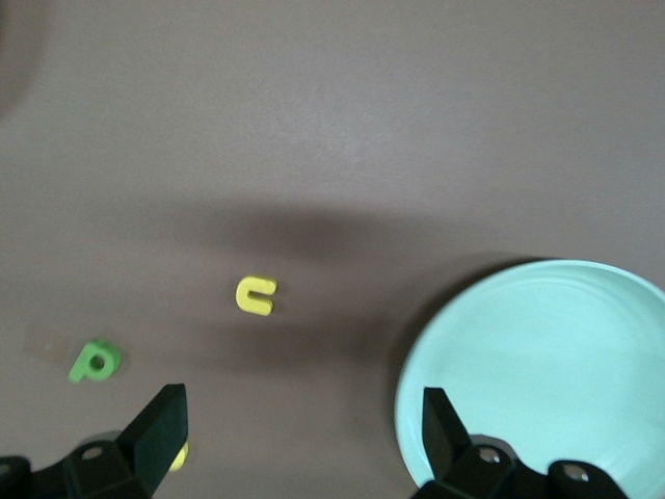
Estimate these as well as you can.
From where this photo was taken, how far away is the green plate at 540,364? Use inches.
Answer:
10.8 inches.
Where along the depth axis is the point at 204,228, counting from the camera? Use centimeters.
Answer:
Somewhere near 26.2 centimeters.
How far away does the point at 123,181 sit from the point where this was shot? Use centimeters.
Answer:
Maybe 25.7 centimeters.
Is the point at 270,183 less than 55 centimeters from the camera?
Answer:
Yes
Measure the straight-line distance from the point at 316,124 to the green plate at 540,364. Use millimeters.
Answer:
They're about 221 millimeters apart.
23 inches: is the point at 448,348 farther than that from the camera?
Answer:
No
